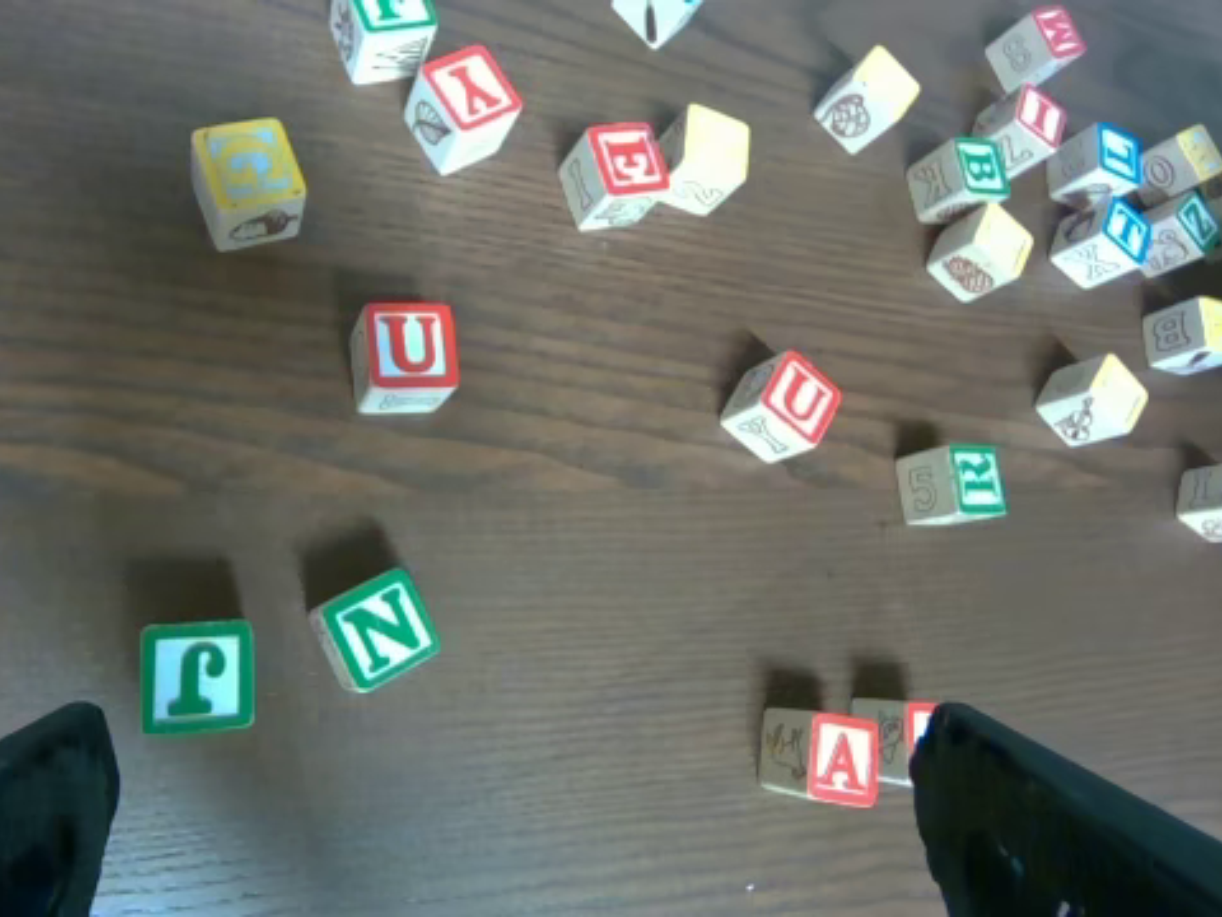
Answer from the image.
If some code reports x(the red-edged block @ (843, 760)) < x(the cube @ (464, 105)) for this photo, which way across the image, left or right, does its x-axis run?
Left
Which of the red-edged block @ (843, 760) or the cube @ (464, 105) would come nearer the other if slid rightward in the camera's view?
The cube
